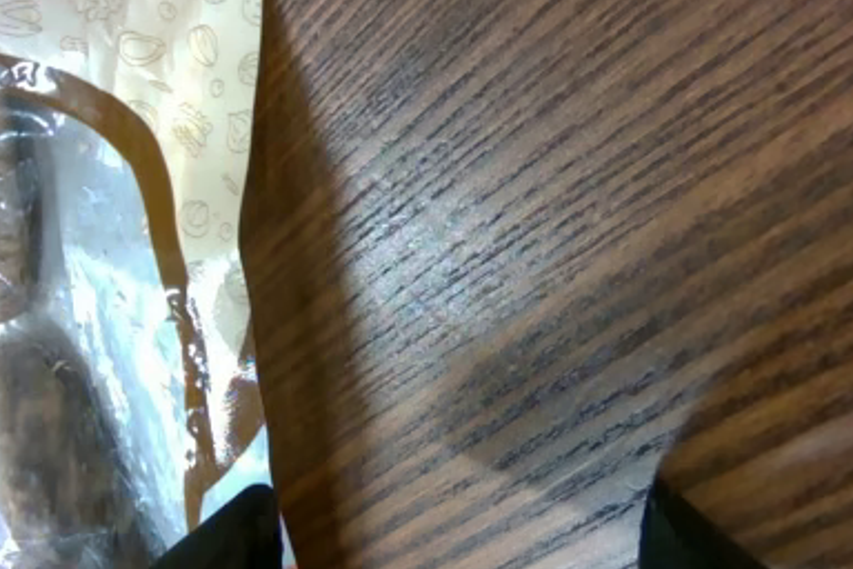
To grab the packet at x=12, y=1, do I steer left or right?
Left.
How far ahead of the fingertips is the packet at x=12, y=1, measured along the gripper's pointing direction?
Approx. 34 mm.
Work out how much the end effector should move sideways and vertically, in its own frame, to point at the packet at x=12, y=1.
Left: 63 mm / up: 62 mm.
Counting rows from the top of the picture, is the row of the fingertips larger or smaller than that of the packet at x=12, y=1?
Larger.
